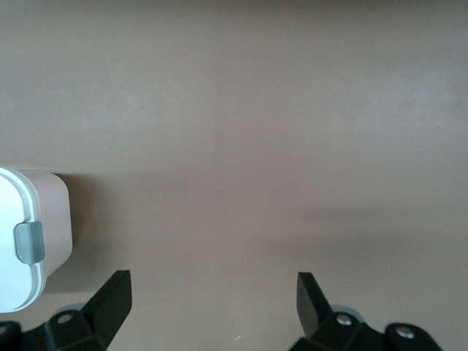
* **the white lid along-axis offset from the jaw tips:** 25.4 cm.
* **lateral correction for the white lid:** Left.
